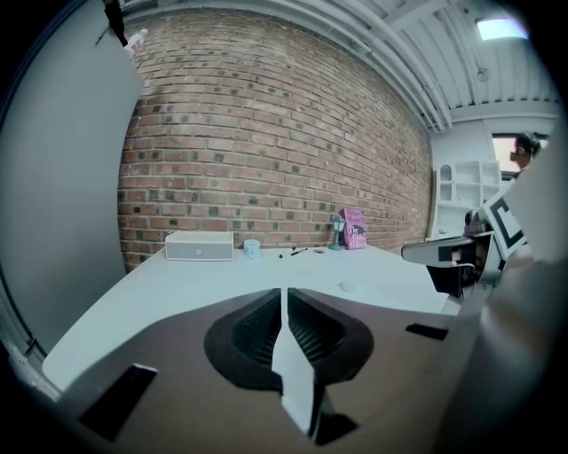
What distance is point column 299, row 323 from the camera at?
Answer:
About 8.7 centimeters from the camera.
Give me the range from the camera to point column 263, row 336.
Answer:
Its depth is about 7.5 centimeters.
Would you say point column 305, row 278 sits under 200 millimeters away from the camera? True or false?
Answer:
False
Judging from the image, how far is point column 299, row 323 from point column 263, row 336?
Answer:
2.9 centimeters
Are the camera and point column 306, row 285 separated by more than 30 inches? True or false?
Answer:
False
